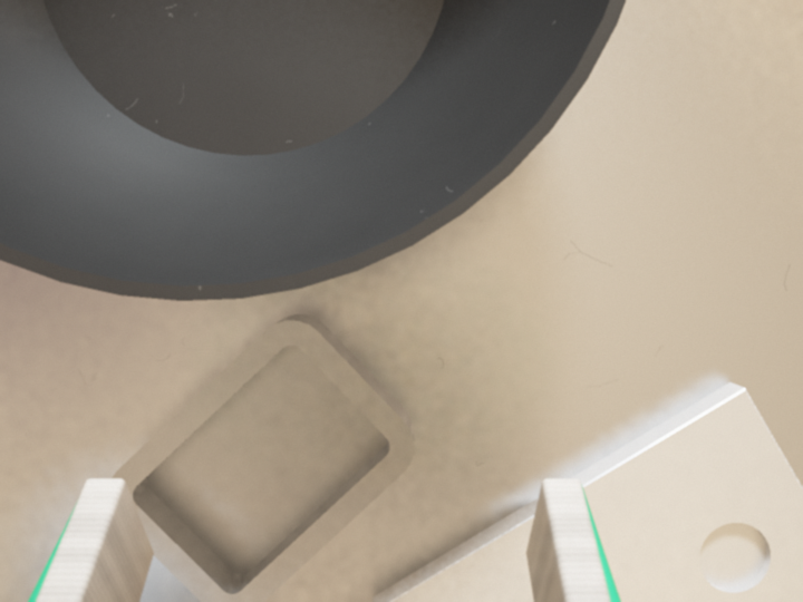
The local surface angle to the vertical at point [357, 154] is 41°.
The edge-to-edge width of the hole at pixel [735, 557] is 2.7 cm.
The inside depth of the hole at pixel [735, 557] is 0.3 cm.
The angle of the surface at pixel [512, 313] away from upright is 90°.
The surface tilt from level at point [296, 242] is 62°.
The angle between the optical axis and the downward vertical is 4°.
